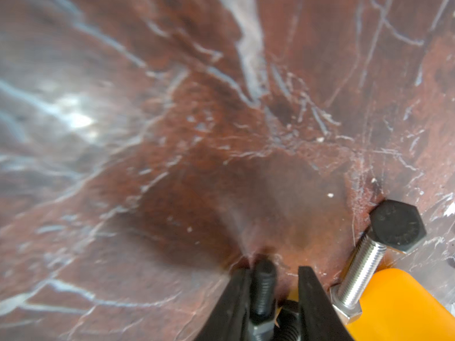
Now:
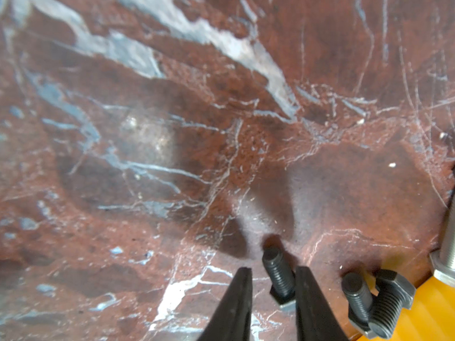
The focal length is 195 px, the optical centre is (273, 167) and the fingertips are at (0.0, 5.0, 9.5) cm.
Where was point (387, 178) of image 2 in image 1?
[322, 207]
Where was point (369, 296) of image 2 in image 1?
[272, 330]
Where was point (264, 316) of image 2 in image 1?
out of view
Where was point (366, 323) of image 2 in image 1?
out of view
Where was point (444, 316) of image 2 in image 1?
out of view
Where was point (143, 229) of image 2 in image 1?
out of view
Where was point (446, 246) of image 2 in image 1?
[346, 283]
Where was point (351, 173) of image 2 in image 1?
[294, 192]
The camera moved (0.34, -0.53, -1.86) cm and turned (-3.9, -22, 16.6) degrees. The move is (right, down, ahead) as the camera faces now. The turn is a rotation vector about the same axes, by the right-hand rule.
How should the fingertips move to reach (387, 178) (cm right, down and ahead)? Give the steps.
In image 1: (322, 207)
Lens distortion: small
Corrected for the turn = (322, 207) rotated by (3.9, 22, -16.6) degrees = (423, 169)
Parallax in x = 423 - 387 = 36 px
Pixels from centre = 423 - 273 = 150 px
Depth = (focal length · move right - pixels from centre · move ahead) / parallax = (195 · 0.34 - 150 · (-1.86)) / 36 = (66.3 - (-279)) / 36 = 345.3 / 36 = 9.6 cm
Right of the camera = (x - centre x) · depth / focal length = (387 - 273) · 9.6 / 195 = 5.6 cm
Down from the camera = (y - centre y) · depth / focal length = (178 - 167) · 9.6 / 195 = 0.5 cm
From the fingertips = (right, down, depth) - fingertips = (5.6, 0.5, 9.6) - (0.0, 5.0, 9.5) = (5.6, -4.5, 0.1) cm
Between the fingers? no
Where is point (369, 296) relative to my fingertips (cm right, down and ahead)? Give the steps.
In image 1: (272, 330)
Lens distortion: small, but non-square pixels can throw off triangulation
Depth ≈ 12.1 cm
Right of the camera ≈ 6.0 cm
Down from the camera ≈ 7.5 cm
From the fingertips = (right, down, depth) - fingertips = (6.0, 7.5, 12.1) - (0.0, 5.0, 9.5) = (6.0, 2.5, 2.6) cm
Between the fingers? no
